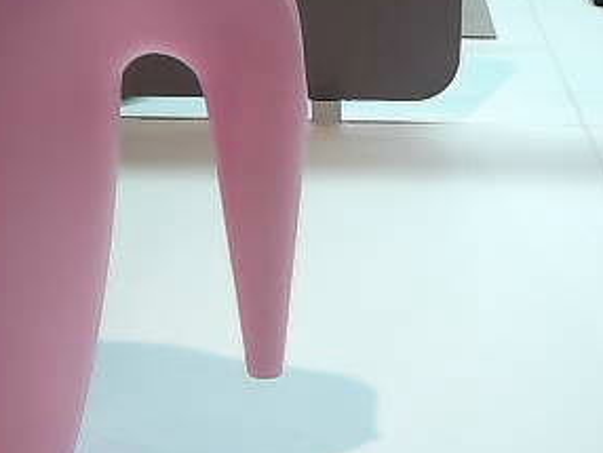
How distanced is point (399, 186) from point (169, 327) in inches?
8.39

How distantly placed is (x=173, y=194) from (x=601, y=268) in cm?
27.4

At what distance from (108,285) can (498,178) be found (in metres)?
0.27

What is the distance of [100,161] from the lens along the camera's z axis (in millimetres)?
294

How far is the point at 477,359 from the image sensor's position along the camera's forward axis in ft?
1.45

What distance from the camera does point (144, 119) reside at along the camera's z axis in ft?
2.50

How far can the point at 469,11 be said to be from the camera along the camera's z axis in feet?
3.55

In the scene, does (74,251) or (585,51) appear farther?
(585,51)

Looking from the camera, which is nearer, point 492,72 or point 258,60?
point 258,60

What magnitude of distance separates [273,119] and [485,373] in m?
0.20

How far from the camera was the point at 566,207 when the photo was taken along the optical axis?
0.60 metres

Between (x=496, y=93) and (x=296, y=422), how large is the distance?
47.6cm

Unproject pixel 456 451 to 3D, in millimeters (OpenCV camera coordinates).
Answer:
(63, 91, 385)

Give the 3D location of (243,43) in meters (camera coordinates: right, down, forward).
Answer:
(-0.017, -0.054, 0.281)

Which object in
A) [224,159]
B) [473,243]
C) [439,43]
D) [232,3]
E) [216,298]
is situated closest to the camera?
[232,3]

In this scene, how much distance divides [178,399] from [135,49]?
189 mm

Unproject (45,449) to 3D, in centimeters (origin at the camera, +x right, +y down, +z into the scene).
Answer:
(-8.6, 7.6, 33.8)

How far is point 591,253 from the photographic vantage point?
53.8cm

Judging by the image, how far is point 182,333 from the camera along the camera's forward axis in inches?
18.65

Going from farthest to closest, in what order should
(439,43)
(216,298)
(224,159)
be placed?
(439,43)
(216,298)
(224,159)

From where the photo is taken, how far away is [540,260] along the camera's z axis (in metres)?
0.53

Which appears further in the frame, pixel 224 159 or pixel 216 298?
pixel 216 298

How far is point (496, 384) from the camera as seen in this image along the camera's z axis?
0.42 m
